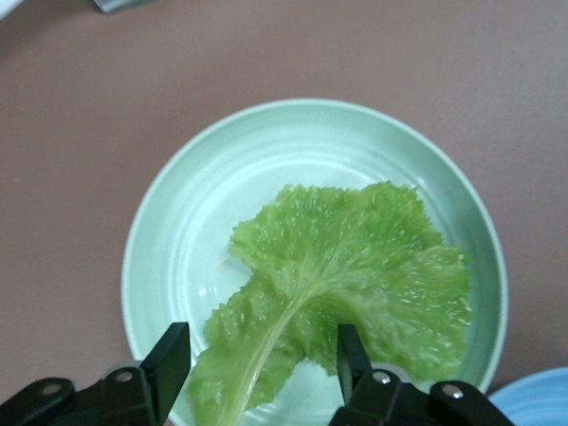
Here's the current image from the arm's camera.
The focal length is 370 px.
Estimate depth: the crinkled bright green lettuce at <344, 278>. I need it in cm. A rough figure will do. Its depth is about 19 centimeters.
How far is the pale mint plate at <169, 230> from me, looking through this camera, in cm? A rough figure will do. The depth is 20 centimeters.
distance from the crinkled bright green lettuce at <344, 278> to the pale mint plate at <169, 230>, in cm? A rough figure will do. The distance is about 10 centimeters.
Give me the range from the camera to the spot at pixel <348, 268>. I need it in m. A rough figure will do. Depth: 0.19 meters.
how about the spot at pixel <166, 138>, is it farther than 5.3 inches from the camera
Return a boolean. true
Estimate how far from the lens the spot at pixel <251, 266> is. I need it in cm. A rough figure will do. It's roughly 20 centimeters from the lens.
